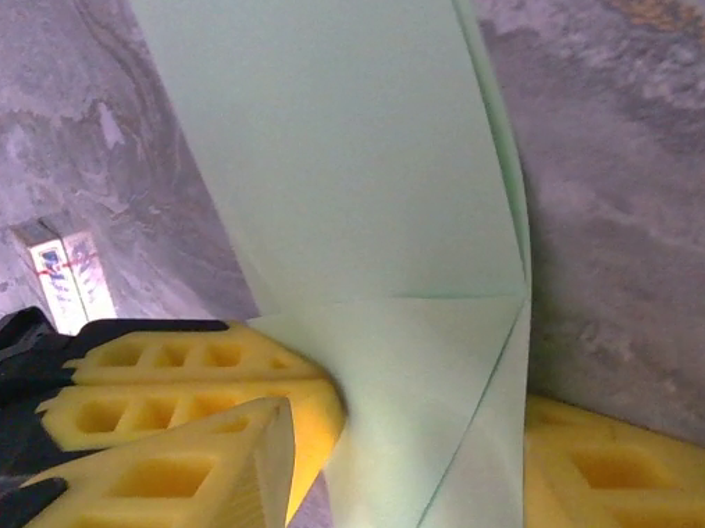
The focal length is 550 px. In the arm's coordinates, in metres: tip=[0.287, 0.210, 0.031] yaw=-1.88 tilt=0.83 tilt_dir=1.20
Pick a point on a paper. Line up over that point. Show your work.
Paper: at (306, 20)
Where the gripper would land: (449, 381)
Gap right in the picture ≈ -0.036 m
Gap up in the picture ≈ 0.063 m
Picture right, in the arm's axes = (cos(yaw), sin(yaw)) = (cos(-1.88), sin(-1.88)) = (-0.304, -0.953)
Picture up, in the arm's axes = (-sin(yaw), cos(yaw)) = (0.953, -0.304)
Move = gap right × picture right + gap up × picture up = -0.036 × (-0.304, -0.953) + 0.063 × (0.953, -0.304) = (0.071, 0.015) m
Target = tip + move = (0.287, 0.210) + (0.071, 0.015) = (0.358, 0.225) m
Distance to move = √(0.071² + 0.015²) = 0.073 m
Lined up before moving (within 0.02 m)? 0.073 ≥ 0.02, so no
